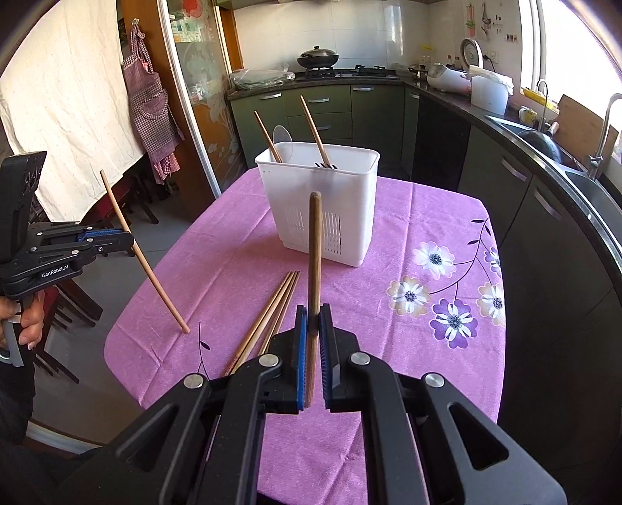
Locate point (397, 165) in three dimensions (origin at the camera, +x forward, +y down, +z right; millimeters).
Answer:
(1805, -763, 736)

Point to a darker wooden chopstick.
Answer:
[315,249]

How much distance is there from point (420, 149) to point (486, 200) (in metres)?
0.774

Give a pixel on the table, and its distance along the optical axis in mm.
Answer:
(428,218), 398 mm

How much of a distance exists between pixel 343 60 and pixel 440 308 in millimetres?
2193

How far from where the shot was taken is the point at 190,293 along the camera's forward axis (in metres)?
0.350

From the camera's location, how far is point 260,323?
0.301 m

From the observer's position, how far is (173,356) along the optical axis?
27.6 cm

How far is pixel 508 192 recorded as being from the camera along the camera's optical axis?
22.31 inches

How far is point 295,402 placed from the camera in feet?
0.220

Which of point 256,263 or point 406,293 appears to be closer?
point 406,293

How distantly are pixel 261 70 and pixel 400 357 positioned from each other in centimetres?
195.2

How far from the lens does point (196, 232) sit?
452 millimetres

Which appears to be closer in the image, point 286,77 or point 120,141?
point 120,141

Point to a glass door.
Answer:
[202,97]

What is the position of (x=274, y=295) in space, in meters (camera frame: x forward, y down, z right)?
(0.328, 0.054, -0.048)

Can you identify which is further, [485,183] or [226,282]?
[485,183]

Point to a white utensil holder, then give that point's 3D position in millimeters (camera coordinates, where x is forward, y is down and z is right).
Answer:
[353,207], at (261, -55, 50)

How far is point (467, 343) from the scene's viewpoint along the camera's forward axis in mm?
243

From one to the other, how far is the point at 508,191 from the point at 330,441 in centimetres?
84.7

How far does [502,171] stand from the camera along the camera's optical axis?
57.6 cm
